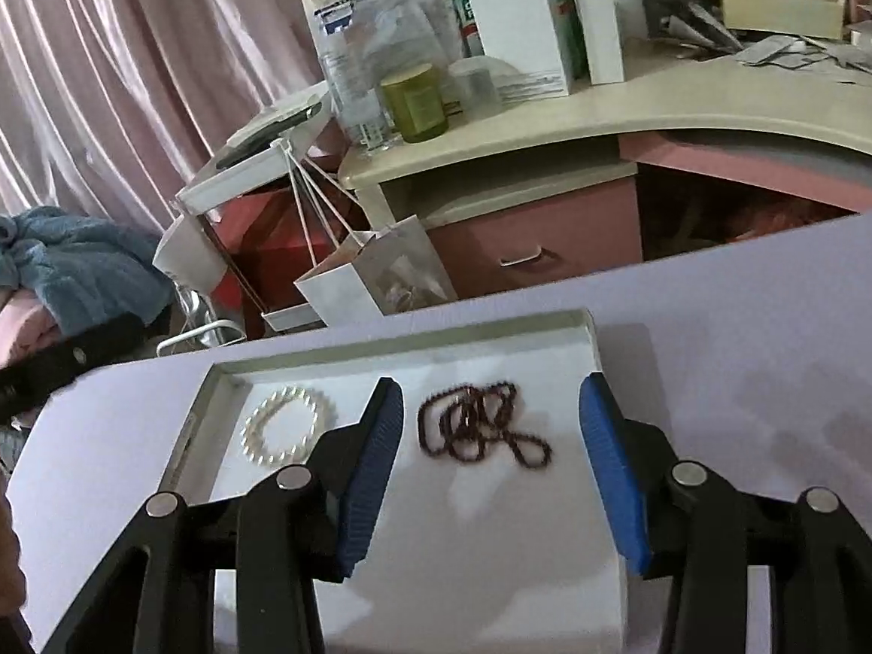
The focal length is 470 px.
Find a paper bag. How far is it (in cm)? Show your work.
Location: (386, 272)
Endpoints: (301, 293), (437, 257)
Span in pixels = √((437 - 301)² + (293 - 257)²) = 141 px
Physical span ≈ 20.2 cm
Depth = focal length · physical span / span in pixels = 470 · 20.2 / 141 = 67.3 cm
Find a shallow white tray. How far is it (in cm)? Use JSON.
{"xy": [494, 560], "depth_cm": 19.2}
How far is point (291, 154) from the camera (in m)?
0.538
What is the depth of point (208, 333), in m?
0.782
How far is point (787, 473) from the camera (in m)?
0.178
